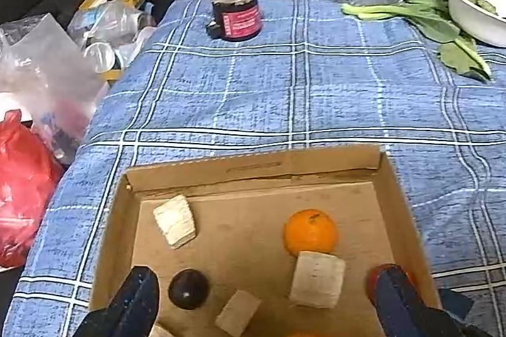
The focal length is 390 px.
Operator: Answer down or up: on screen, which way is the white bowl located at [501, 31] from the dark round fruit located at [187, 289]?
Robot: up
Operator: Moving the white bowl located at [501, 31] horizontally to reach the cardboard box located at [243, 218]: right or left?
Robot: left
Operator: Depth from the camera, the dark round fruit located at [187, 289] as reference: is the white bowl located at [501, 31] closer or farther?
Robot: farther
